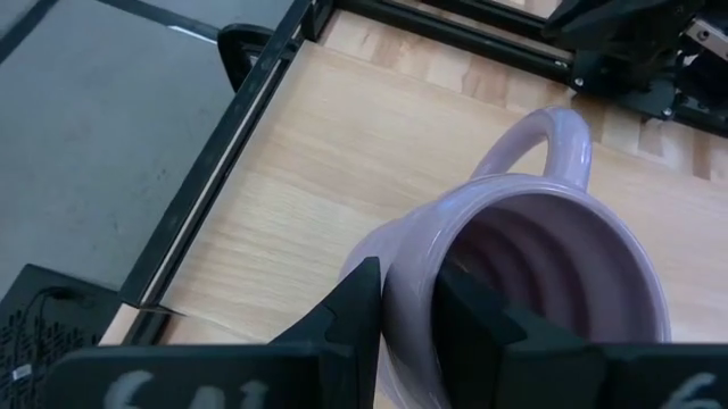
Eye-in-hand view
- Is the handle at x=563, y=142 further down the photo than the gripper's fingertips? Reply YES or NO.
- NO.
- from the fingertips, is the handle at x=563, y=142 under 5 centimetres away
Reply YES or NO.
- NO.
